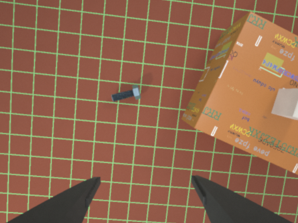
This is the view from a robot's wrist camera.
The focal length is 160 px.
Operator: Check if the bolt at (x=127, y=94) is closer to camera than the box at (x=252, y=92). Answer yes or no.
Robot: No
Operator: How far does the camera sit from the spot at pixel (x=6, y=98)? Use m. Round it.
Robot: The depth is 0.33 m.
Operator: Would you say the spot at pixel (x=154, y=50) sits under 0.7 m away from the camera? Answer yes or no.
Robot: Yes
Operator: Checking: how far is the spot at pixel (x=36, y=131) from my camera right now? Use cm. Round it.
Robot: It's roughly 34 cm from the lens.
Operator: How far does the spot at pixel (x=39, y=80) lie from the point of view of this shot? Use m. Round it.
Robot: Around 0.33 m.
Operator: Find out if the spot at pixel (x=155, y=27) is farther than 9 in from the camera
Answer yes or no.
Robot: Yes
